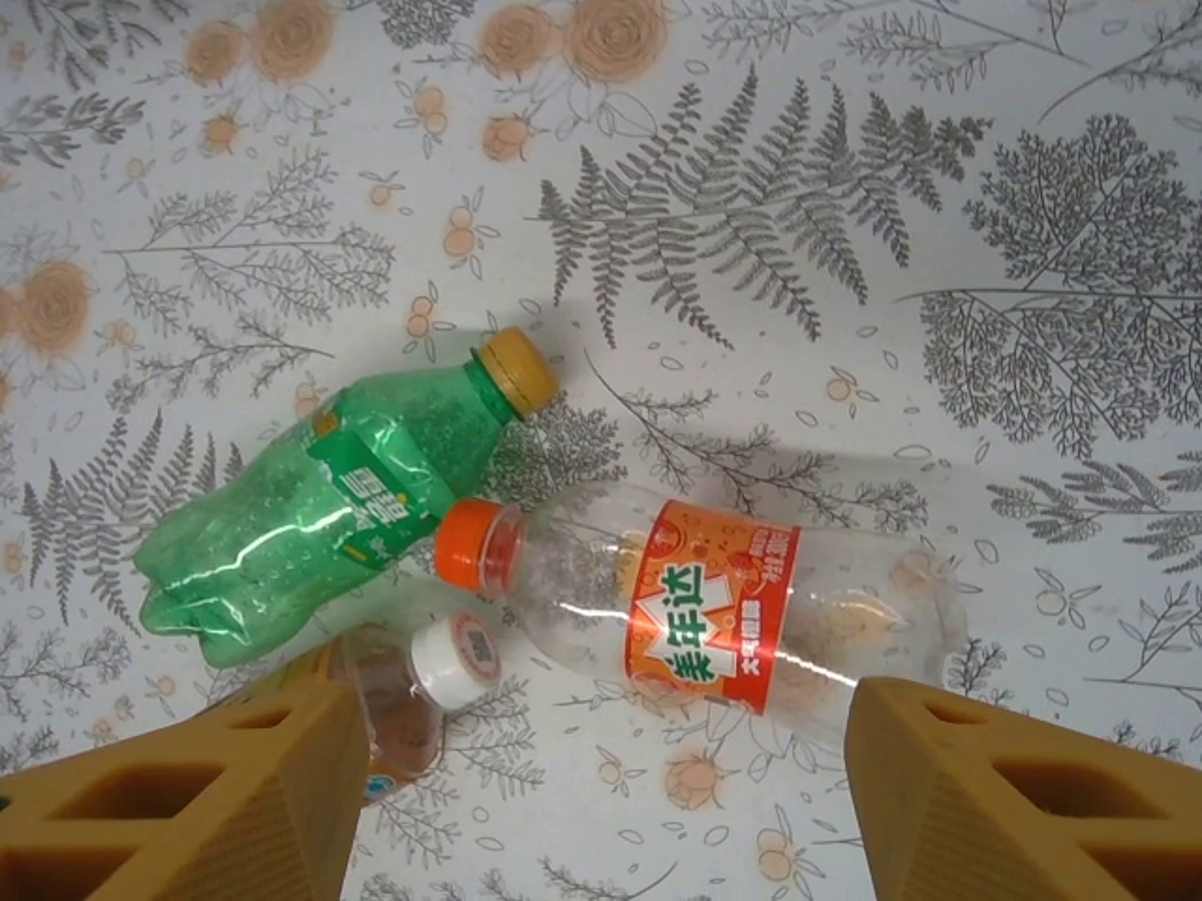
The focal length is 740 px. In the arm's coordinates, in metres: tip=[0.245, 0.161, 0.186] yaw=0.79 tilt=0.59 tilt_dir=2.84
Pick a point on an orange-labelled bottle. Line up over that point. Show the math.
Orange-labelled bottle: pixel (733, 610)
Going straight down, the gripper lands at: (729, 598)
Gap right in the picture ≈ 0.001 m
Gap up in the picture ≈ -0.004 m
Picture right, in the arm's axes = (cos(yaw), sin(yaw)) = (cos(0.79), sin(0.79)) = (0.704, 0.710)
Picture up, in the arm's axes = (-sin(yaw), cos(yaw)) = (-0.710, 0.704)
Move = gap right × picture right + gap up × picture up = 0.001 × (0.704, 0.710) + (-0.004) × (-0.710, 0.704) = (0.004, -0.002) m
New position = tip + move = (0.245, 0.161) + (0.004, -0.002) = (0.249, 0.159) m
Distance to move = √(0.004² + (-0.002)²) = 0.004 m
Lined up before the move (within 0.02 m)? 0.004 < 0.02, so yes
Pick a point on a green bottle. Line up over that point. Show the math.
Green bottle: pixel (310, 517)
Going straight down, the gripper lands at: (729, 598)
Gap right in the picture ≈ -0.136 m
Gap up in the picture ≈ 0.022 m
Picture right, in the arm's axes = (cos(yaw), sin(yaw)) = (cos(0.79), sin(0.79)) = (0.704, 0.710)
Picture up, in the arm's axes = (-sin(yaw), cos(yaw)) = (-0.710, 0.704)
Move = gap right × picture right + gap up × picture up = -0.136 × (0.704, 0.710) + 0.022 × (-0.710, 0.704) = (-0.111, -0.081) m
New position = tip + move = (0.245, 0.161) + (-0.111, -0.081) = (0.134, 0.080) m
Distance to move = √((-0.111)² + (-0.081)²) = 0.137 m
Lined up before the move (within 0.02 m)? 0.137 ≥ 0.02, so no
